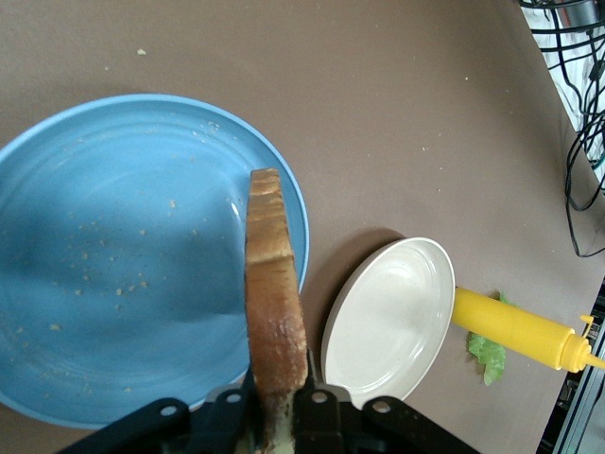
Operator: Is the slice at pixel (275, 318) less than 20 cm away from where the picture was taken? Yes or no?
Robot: Yes.
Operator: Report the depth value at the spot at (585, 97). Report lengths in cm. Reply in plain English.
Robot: Measured from the camera, the spot at (585, 97) is 61.5 cm away.
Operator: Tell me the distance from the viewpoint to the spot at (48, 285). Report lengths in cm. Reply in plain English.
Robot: Relative to the camera, the spot at (48, 285) sits at a depth of 19.2 cm.
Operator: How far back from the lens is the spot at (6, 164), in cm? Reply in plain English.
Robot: The spot at (6, 164) has a depth from the camera of 15.8 cm.
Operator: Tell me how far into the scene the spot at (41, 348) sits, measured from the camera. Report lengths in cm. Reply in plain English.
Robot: The spot at (41, 348) is at a depth of 19.4 cm.
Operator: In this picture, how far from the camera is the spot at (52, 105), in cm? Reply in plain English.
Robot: The range from the camera to the spot at (52, 105) is 18.4 cm.
